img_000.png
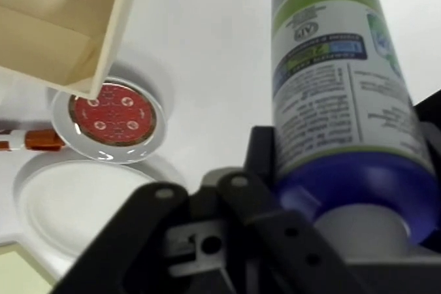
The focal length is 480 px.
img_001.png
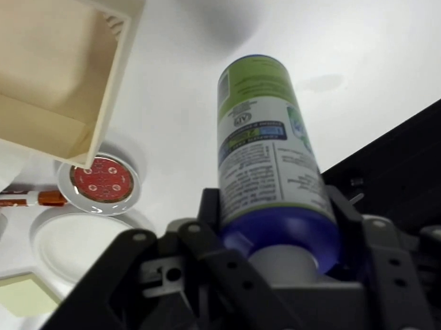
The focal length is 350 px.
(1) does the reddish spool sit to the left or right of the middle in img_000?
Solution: left
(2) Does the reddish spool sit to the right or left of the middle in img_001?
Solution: left
